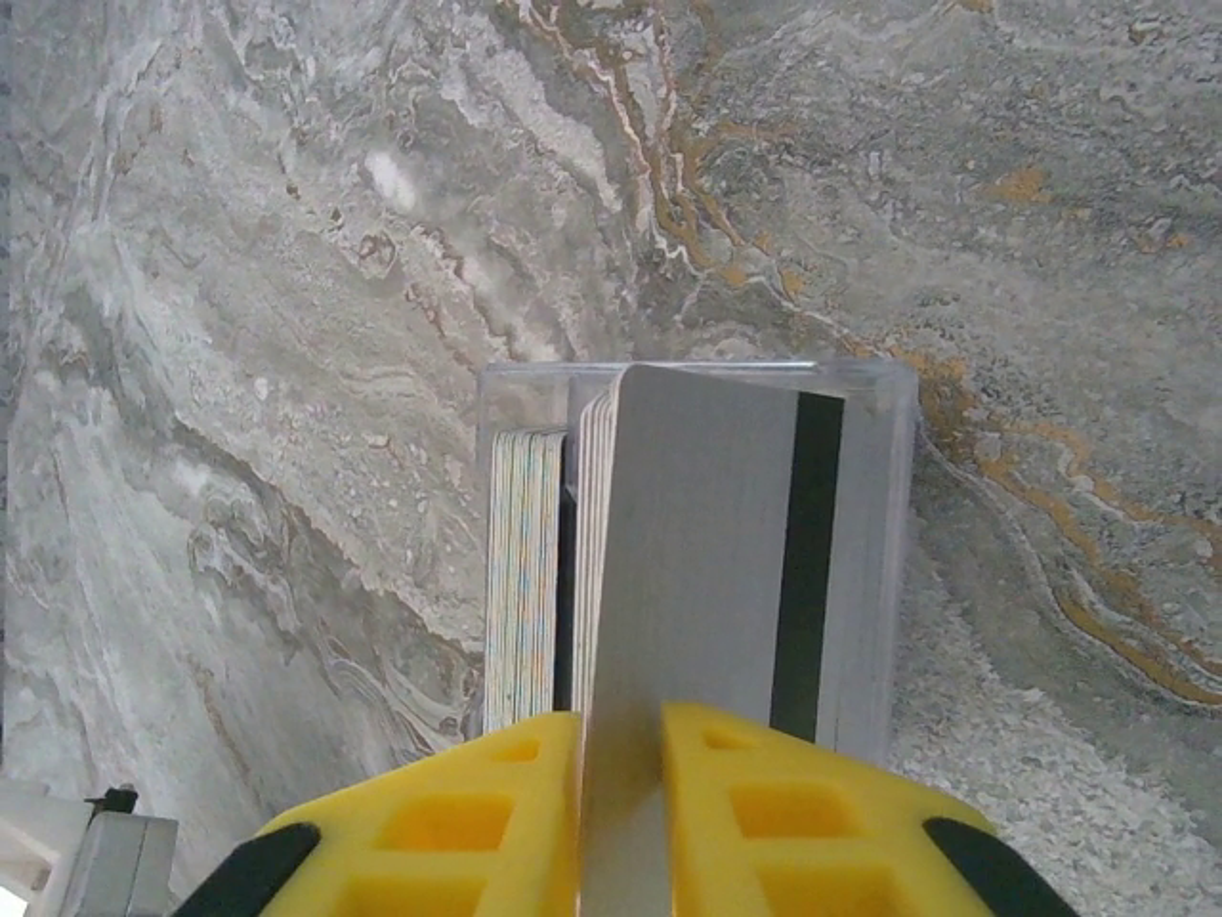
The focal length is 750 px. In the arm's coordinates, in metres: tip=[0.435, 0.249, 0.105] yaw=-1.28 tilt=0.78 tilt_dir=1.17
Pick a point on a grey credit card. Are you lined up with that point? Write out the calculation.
Grey credit card: at (697, 554)
Where the gripper would land if it went straight down: (621, 741)
Offset right in the picture ≈ 0.007 m
Offset up in the picture ≈ 0.023 m
Picture right, in the arm's axes = (cos(yaw), sin(yaw)) = (cos(-1.28), sin(-1.28)) = (0.287, -0.958)
Picture up, in the arm's axes = (-sin(yaw), cos(yaw)) = (0.958, 0.287)
Move = offset right · picture right + offset up · picture up = 0.007 · (0.287, -0.958) + 0.023 · (0.958, 0.287) = (0.024, 0.000) m
New position = tip + move = (0.435, 0.249) + (0.024, 0.000) = (0.459, 0.249) m
Length of the move = √(0.024² + 0.000²) = 0.024 m
Lined up (within 0.02 m)? 0.024 ≥ 0.02, so no
